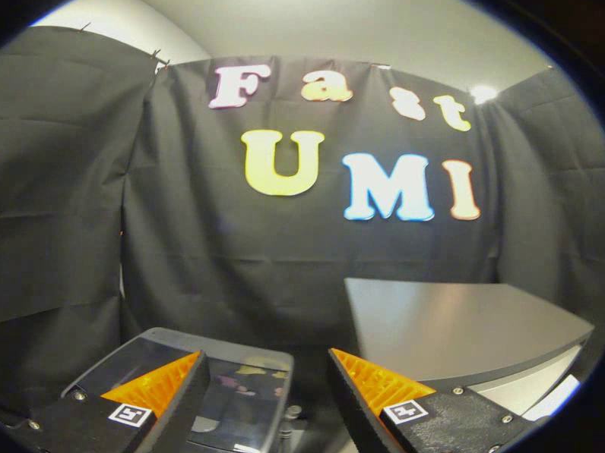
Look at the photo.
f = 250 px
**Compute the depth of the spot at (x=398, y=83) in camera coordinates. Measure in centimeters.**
Maybe 94.5 centimeters.

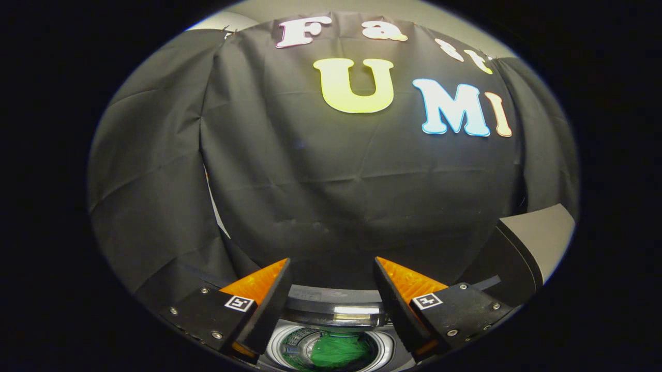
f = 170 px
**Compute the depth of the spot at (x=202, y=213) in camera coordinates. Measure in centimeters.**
Maybe 45.4 centimeters.

